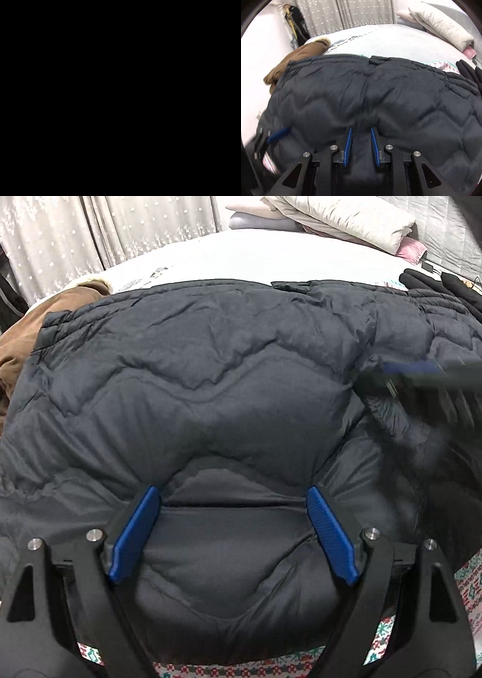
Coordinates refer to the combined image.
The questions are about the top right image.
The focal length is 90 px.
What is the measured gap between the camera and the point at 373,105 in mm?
127

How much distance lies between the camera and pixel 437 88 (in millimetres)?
133

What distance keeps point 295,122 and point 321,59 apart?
0.172 metres

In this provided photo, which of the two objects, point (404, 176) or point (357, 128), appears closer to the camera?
point (404, 176)

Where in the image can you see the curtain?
[346,13]

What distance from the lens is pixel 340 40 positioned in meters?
0.522

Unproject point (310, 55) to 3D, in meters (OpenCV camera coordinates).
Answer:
(-0.232, -0.228, 0.330)

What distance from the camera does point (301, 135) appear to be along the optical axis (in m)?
0.122

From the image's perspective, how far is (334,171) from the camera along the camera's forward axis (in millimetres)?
57

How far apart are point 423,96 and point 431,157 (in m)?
0.090

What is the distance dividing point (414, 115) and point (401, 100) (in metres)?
0.027

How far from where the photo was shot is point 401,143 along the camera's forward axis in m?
0.105

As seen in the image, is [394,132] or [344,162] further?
[394,132]

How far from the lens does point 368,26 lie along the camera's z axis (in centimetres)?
87.3

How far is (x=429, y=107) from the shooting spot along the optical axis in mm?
112

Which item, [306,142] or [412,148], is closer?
[412,148]

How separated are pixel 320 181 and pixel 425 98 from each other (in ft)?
0.521

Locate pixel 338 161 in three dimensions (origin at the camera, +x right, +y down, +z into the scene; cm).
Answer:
(-2.0, 4.5, 6.6)
